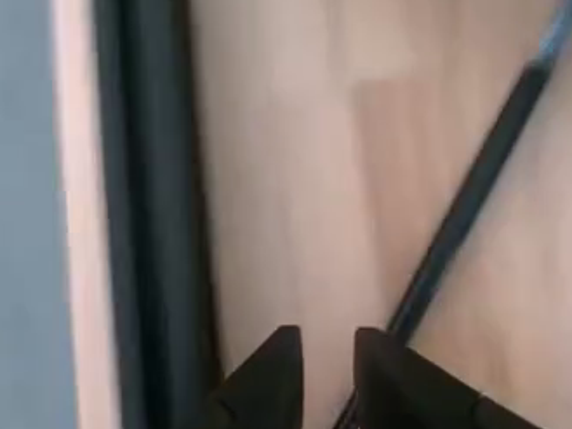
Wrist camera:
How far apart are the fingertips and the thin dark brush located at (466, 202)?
1.9 in
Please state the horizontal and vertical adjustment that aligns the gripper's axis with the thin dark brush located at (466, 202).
right: 1.2 in, up: 1.0 in
